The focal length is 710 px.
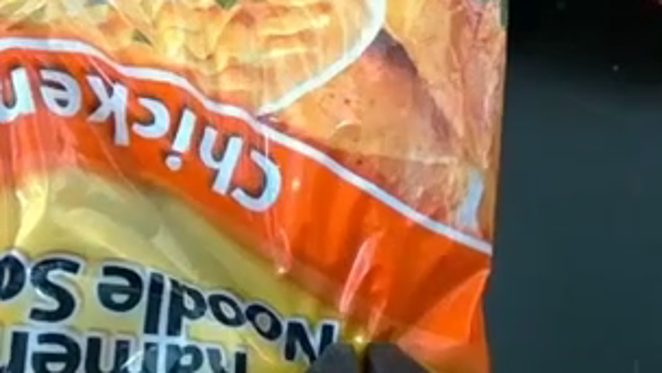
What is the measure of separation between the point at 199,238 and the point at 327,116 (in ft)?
0.088

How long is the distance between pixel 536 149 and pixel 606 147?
0.60 inches

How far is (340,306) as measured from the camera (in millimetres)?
99

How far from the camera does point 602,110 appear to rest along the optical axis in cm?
15.2

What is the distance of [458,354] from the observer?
104mm

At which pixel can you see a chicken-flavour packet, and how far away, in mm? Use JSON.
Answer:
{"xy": [77, 227], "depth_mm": 88}

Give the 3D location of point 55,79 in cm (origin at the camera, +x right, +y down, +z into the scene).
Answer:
(-3.6, -1.4, 9.2)

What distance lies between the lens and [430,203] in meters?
0.107

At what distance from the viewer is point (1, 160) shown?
0.088m

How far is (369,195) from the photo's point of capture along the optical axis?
0.338ft

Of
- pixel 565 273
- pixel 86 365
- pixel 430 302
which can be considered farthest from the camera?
pixel 565 273

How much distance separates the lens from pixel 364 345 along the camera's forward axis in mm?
99

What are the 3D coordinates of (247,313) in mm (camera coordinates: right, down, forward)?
(-11, 17, 93)

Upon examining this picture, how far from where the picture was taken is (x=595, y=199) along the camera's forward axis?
144mm

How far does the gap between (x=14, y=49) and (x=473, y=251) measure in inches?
2.80

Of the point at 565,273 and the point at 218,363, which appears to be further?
the point at 565,273
